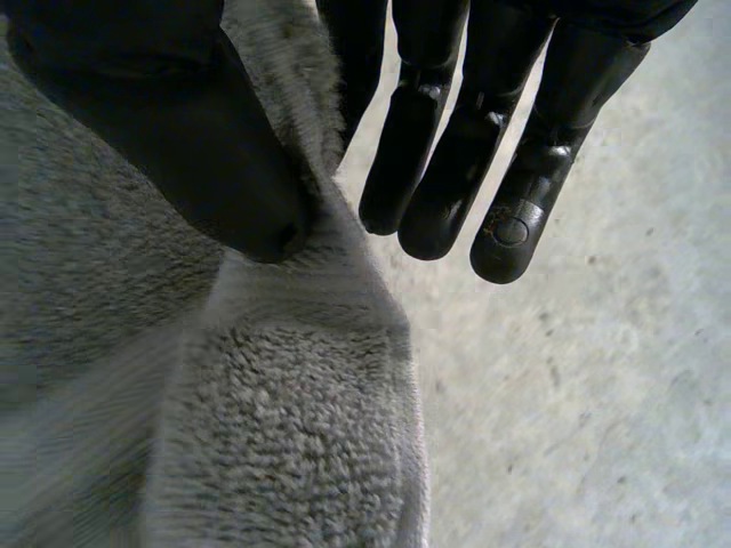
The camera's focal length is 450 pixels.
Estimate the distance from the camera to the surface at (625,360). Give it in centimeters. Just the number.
64.8
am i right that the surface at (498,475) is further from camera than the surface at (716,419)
No
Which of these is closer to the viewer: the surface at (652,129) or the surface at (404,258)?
surface at (404,258)
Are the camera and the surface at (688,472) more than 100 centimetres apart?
No
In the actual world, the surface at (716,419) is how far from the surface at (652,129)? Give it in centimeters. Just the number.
47.0
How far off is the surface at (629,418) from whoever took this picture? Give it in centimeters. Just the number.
63.2
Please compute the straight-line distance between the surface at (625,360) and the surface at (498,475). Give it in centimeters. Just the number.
26.1
